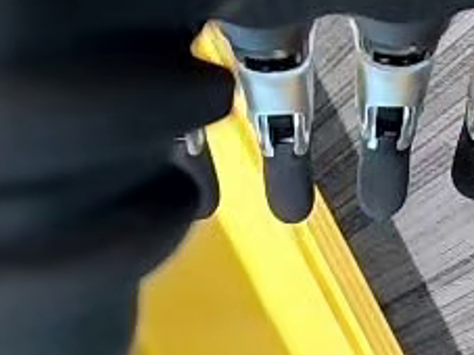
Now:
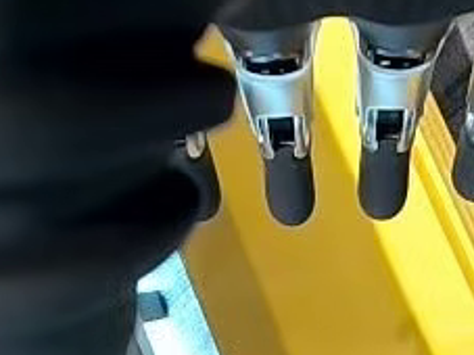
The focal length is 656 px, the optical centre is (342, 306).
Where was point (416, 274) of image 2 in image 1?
[238, 224]
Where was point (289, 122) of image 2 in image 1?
on the gripper
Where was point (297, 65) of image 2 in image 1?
on the gripper
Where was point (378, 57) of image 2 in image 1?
on the gripper
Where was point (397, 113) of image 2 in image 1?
on the gripper
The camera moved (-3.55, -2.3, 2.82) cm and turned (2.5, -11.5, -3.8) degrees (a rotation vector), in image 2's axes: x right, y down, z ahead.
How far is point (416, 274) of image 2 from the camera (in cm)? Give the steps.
Same point in image 1: (238, 224)
Lens distortion: small
Corrected for the turn = (238, 224) rotated by (-2.5, 11.5, 3.8) degrees = (375, 251)
Parallax in x = 375 − 416 = -41 px
Pixels from centre = 375 − 342 = 33 px
Depth = (focal length × move right − pixels from centre × move ahead) ÷ parallax = (656 × (-3.55) − 33 × 2.82) ÷ (-41) = (-2328.8 − 93.06) ÷ (-41) = -2421.86 ÷ (-41) = 59.1 cm
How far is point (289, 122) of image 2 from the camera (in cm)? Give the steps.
Same point in image 1: it moves with the camera, so can't triangulate
Depth ≈ 16.0 cm
